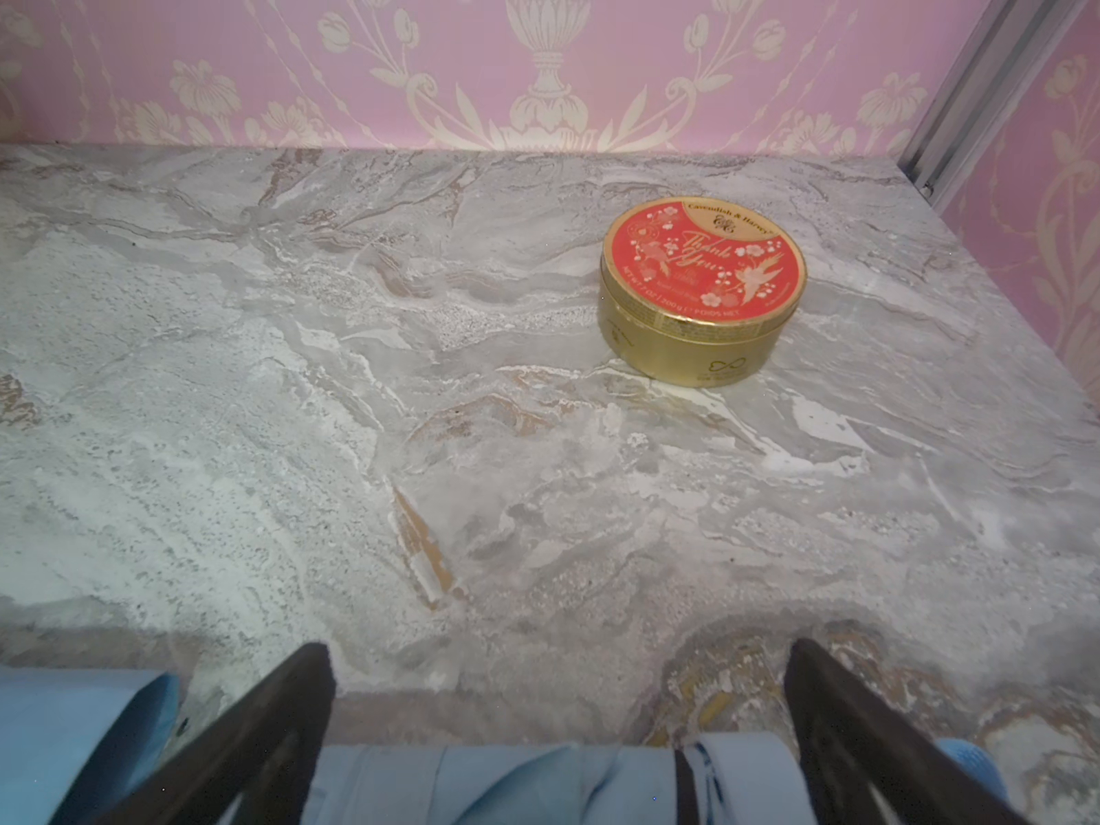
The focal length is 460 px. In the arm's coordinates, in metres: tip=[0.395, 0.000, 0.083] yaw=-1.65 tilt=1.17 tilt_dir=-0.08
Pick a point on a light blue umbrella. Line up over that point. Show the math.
Light blue umbrella: pixel (533, 782)
Spot straight below the gripper: (549, 725)
Error right in the image ≈ -0.004 m
Error up in the image ≈ -0.016 m
Image right, in the arm's axes = (cos(yaw), sin(yaw)) = (cos(-1.65), sin(-1.65)) = (-0.079, -0.997)
Image up, in the arm's axes = (-sin(yaw), cos(yaw)) = (0.997, -0.079)
Move = error right · image right + error up · image up = -0.004 · (-0.079, -0.997) + (-0.016) · (0.997, -0.079) = (-0.016, 0.005) m
New position = tip + move = (0.395, 0.000) + (-0.016, 0.005) = (0.379, 0.005) m
Length of the move = √((-0.016)² + 0.005²) = 0.017 m
Lined up before moving (within 0.02 m)? 0.017 < 0.02, so yes
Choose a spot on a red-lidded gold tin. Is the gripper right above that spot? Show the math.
Red-lidded gold tin: pixel (700, 286)
Spot straight below the gripper: (549, 725)
Error right in the image ≈ 0.067 m
Error up in the image ≈ 0.156 m
Image right, in the arm's axes = (cos(yaw), sin(yaw)) = (cos(-1.65), sin(-1.65)) = (-0.079, -0.997)
Image up, in the arm's axes = (-sin(yaw), cos(yaw)) = (0.997, -0.079)
Move = error right · image right + error up · image up = 0.067 · (-0.079, -0.997) + 0.156 · (0.997, -0.079) = (0.150, -0.079) m
New position = tip + move = (0.395, 0.000) + (0.150, -0.079) = (0.545, -0.079) m
Length of the move = √(0.150² + (-0.079)²) = 0.170 m
Lined up (within 0.02 m)? 0.170 ≥ 0.02, so no
